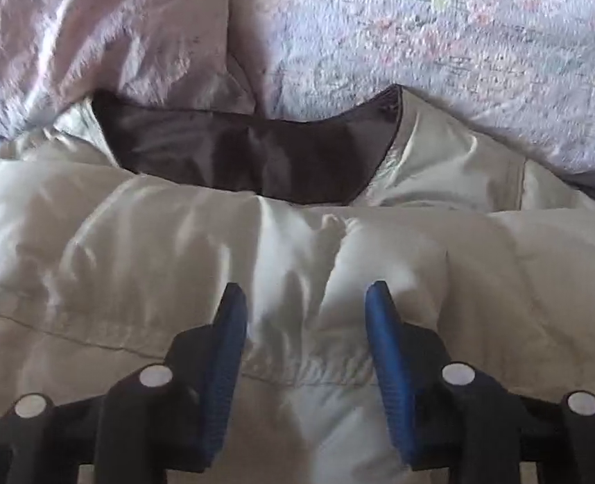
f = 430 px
Does the quilted jacket at column 309, row 294 fall at a range of less than 60 mm from the camera? Return a boolean.
False
How far away does pixel column 510, row 407 sit from the point where this was shot in mm? Just the number.
69
Which is farther out, pixel column 258, row 84 or pixel column 152, row 233?
pixel column 258, row 84
nearer the camera? pixel column 580, row 319 or pixel column 157, row 76
pixel column 580, row 319
